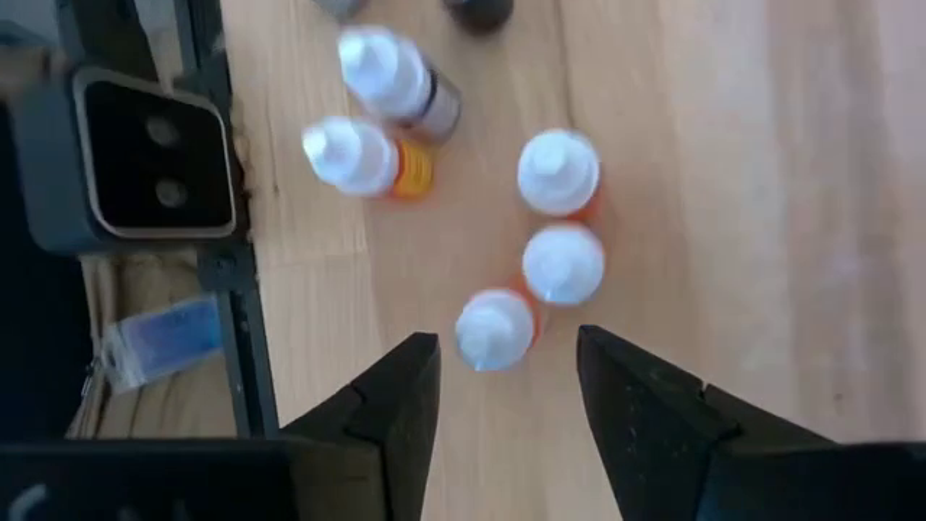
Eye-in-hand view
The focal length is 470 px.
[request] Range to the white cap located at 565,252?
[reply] 9.5 centimetres
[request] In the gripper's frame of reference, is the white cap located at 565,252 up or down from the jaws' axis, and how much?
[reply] 2.5 centimetres up
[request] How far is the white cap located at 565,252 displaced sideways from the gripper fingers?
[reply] 1.0 centimetres to the right
